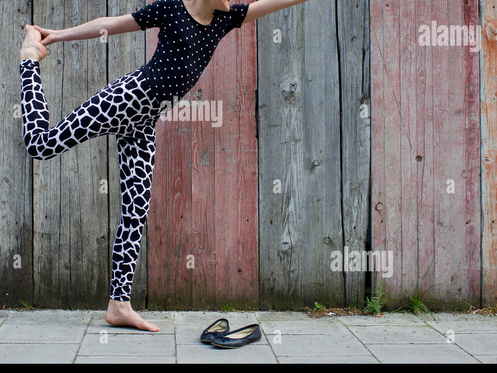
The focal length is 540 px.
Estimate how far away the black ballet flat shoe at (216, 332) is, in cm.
300.8
